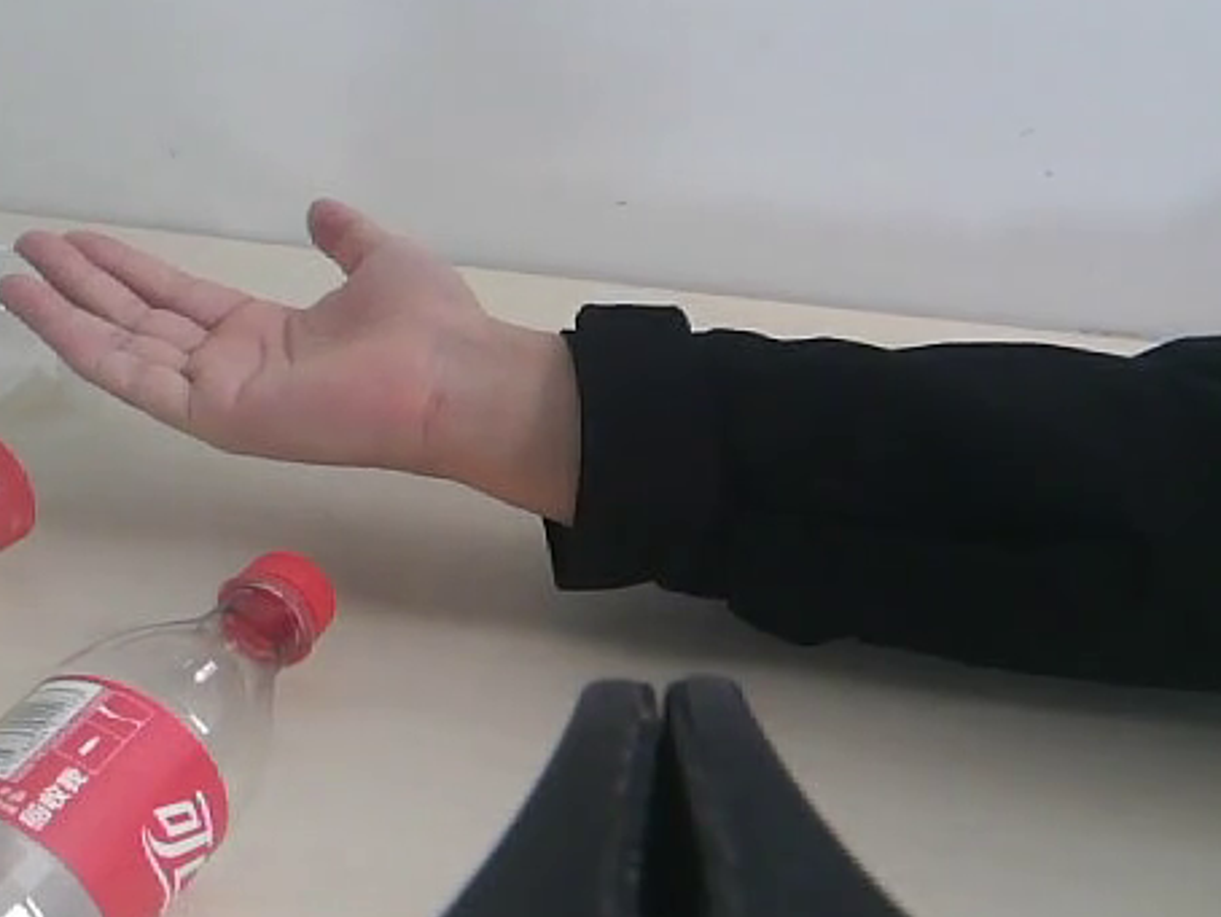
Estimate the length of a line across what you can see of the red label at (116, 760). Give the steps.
Actual size ≈ 4.3 cm
Endpoints: (47, 848), (160, 705)
Apparent size = √((160 − 47)² + (848 − 705)²) = 182 px
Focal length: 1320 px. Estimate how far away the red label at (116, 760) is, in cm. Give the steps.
Distance = focal length × actual size / apparent size = 1320 × 4.3 / 182 = 31.2 cm
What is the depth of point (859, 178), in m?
0.667
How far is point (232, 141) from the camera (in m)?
0.709
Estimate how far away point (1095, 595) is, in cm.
37.4
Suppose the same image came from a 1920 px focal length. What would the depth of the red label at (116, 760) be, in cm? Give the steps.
Distance = focal length × actual size / apparent size = 1920 × 4.3 / 182 = 45.4 cm
